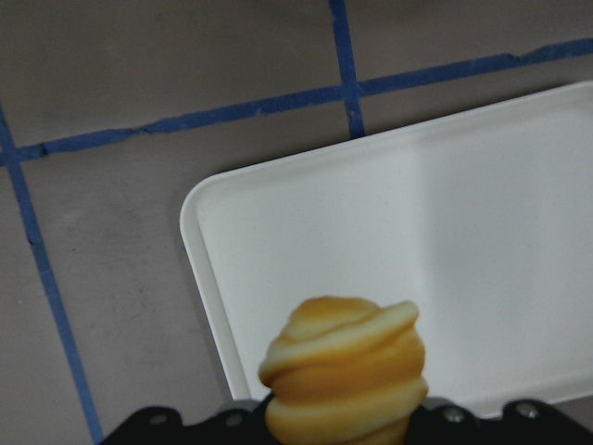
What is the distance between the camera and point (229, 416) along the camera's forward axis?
0.367 ft

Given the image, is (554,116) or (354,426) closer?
(354,426)

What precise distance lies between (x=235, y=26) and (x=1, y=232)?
218 mm

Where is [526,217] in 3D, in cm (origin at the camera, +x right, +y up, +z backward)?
(15.6, 0.4, -29.4)

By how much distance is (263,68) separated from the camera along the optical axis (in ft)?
0.914

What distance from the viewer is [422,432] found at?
10.5 centimetres

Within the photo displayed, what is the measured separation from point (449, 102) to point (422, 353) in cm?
20.7

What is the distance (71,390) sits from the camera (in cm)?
32.9

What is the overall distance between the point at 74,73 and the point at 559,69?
12.38 inches

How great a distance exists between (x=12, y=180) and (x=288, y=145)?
193 mm

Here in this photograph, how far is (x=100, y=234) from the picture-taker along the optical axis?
0.303m

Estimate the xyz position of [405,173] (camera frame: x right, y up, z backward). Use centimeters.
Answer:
(7.2, 3.3, -28.9)

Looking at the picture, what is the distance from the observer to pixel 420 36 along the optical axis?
0.896ft

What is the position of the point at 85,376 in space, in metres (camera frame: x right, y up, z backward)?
(-0.161, -0.117, -0.326)

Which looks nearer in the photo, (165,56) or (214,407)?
(165,56)

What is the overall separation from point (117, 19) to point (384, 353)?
0.875ft

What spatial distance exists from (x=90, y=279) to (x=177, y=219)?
0.260 feet

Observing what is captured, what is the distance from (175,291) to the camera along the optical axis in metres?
0.311

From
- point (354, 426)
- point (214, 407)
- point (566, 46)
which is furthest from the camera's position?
point (214, 407)

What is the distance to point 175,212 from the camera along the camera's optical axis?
0.983 feet

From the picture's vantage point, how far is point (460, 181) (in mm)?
290

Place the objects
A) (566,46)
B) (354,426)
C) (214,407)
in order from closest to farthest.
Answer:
(354,426)
(566,46)
(214,407)
